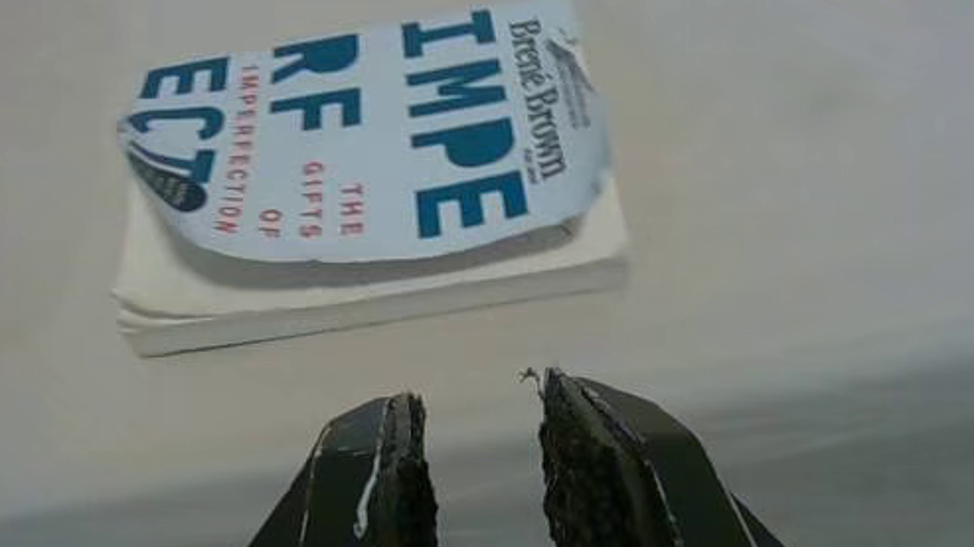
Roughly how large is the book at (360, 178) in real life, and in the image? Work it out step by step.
Actual size ~ 19.7 cm
Edges: (126, 221), (604, 135)
Apparent size = sqrt((604 - 126)**2 + (221 - 135)**2) = 486 px
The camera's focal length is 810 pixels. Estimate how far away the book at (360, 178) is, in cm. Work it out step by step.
Distance = focal length * actual size / apparent size = 810 * 19.7 / 486 = 32.8 cm
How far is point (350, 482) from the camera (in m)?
0.077
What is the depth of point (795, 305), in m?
0.287
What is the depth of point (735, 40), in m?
0.331
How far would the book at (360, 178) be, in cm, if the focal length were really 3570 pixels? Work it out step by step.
Distance = focal length * actual size / apparent size = 3570 * 19.7 / 486 = 144.7 cm
